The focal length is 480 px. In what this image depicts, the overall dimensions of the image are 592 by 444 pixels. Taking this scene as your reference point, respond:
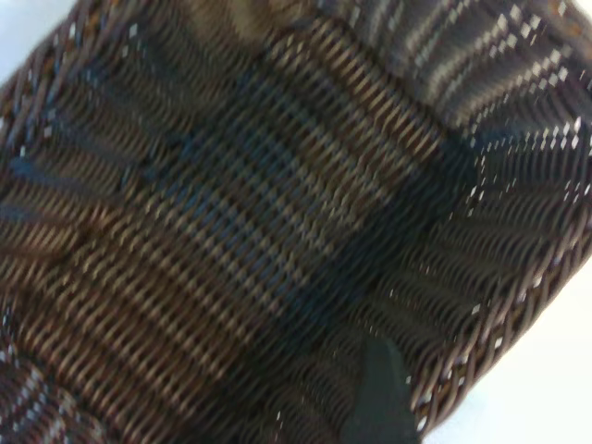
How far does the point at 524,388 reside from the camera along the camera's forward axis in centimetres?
22.2
